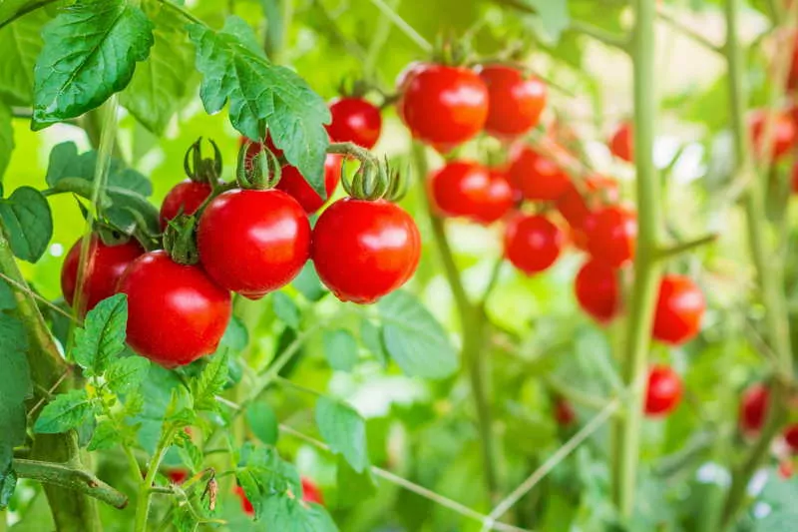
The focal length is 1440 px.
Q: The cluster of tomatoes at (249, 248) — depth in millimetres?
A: The z-distance from the camera to the cluster of tomatoes at (249, 248) is 420 mm.
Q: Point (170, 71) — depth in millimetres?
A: The z-distance from the camera to point (170, 71) is 491 mm.
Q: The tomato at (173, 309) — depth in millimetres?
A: The z-distance from the camera to the tomato at (173, 309) is 425 mm.
